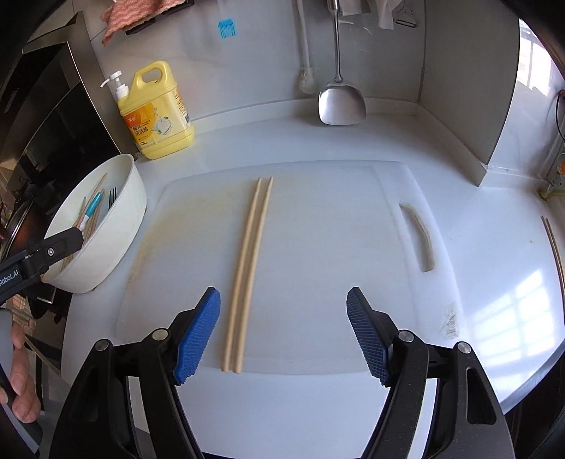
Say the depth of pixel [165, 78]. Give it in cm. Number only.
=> 28.2
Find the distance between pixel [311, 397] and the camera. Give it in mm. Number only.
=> 146
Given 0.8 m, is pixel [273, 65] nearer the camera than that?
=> yes
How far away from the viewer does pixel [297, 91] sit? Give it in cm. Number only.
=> 39.4
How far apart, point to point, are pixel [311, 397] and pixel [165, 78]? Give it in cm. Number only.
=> 52.5
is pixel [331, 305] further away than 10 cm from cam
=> yes
